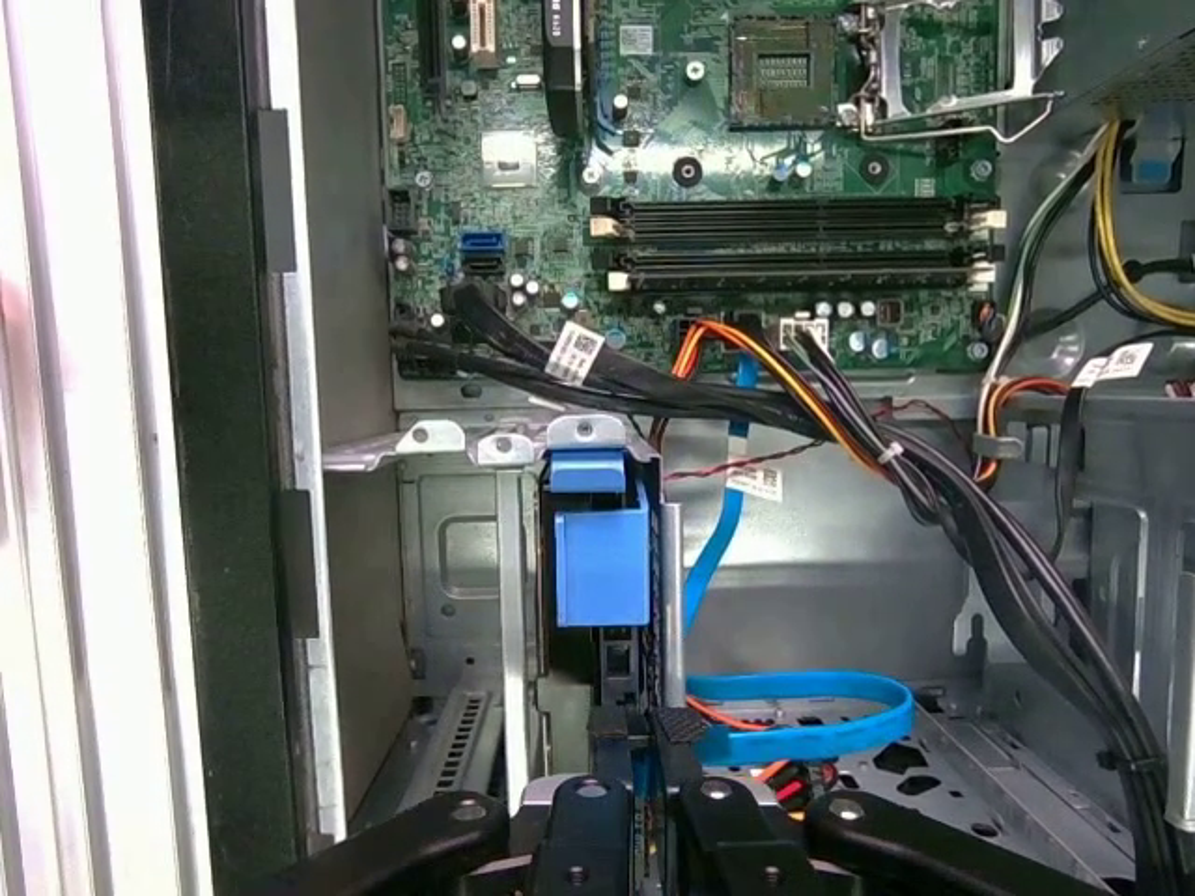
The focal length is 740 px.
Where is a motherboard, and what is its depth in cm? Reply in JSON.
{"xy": [648, 167], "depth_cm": 29.6}
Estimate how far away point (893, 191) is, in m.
0.297
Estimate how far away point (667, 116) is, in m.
0.294
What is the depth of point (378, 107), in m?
0.289
